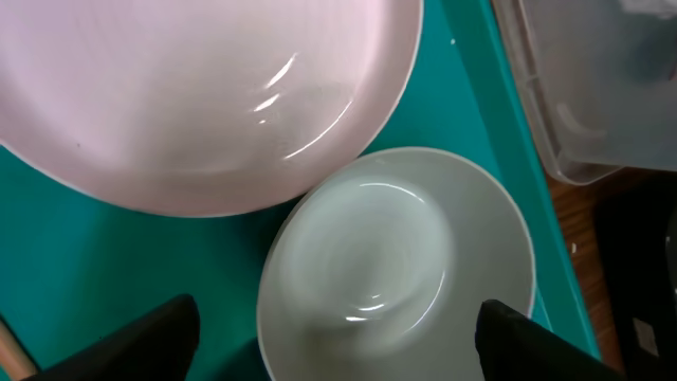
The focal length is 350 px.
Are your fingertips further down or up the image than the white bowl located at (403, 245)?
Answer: Down.
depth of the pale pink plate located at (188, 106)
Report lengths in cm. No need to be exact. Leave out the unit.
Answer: 15
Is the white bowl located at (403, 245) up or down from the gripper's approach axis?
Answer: down
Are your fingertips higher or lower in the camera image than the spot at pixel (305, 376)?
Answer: Higher.
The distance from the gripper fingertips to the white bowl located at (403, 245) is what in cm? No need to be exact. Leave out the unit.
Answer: 9
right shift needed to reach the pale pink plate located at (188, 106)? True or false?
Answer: False.
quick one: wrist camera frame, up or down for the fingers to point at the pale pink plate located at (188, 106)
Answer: up
